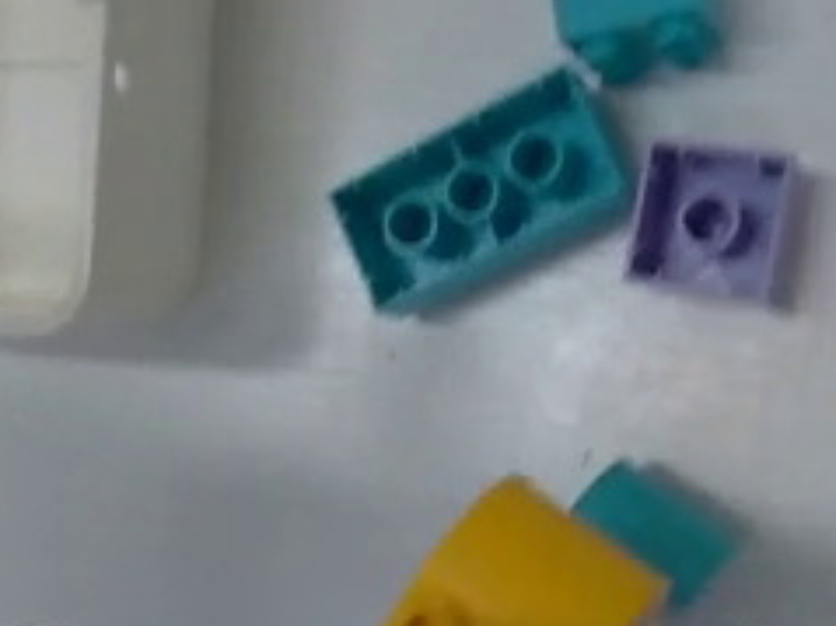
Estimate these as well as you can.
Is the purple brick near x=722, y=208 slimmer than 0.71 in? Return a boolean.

false

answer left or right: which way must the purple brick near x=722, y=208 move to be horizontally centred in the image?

left

